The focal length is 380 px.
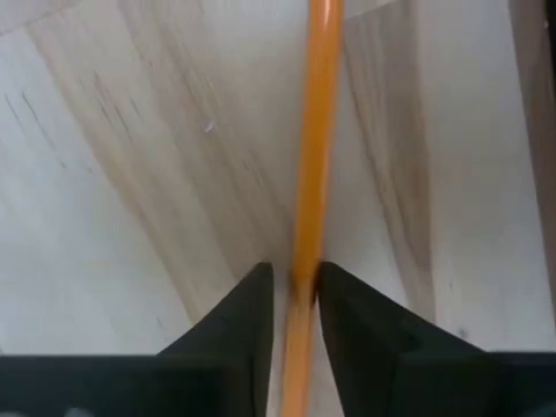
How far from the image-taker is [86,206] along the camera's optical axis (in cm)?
9.6

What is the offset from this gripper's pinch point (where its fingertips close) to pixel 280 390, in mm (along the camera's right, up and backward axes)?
(-5, -37, -7)

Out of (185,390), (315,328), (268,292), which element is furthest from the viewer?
(315,328)

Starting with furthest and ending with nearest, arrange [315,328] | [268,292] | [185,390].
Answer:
[315,328], [268,292], [185,390]

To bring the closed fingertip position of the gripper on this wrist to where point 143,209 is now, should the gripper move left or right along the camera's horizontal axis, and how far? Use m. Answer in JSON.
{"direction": "left", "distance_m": 0.041}

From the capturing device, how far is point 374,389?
6.6 centimetres

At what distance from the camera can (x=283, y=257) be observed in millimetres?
104

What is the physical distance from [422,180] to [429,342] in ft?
0.161

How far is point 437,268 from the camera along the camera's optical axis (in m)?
0.108

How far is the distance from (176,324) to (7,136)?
0.067 metres

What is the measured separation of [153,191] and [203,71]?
0.033 m

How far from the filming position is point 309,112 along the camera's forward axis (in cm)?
9.1

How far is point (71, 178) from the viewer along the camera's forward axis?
0.094 metres

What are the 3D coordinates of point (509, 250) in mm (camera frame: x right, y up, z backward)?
(64, -12, -108)

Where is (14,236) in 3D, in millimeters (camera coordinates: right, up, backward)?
(-71, -8, -97)

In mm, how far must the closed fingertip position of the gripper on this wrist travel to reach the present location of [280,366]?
29

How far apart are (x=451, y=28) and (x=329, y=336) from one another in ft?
0.257

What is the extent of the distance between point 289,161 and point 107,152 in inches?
1.81

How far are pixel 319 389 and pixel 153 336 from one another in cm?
5.3

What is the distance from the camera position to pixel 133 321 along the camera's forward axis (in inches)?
4.21

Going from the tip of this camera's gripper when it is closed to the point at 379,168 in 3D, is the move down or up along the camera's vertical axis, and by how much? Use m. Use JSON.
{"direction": "up", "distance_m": 0.029}

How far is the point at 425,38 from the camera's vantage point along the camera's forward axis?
3.54 inches

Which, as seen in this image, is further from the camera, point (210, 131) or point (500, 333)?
point (500, 333)

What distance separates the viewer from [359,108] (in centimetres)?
9.4

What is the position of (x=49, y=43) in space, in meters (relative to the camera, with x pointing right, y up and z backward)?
(-0.053, 0.038, -0.085)

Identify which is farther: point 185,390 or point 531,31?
point 531,31

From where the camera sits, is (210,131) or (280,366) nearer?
(210,131)
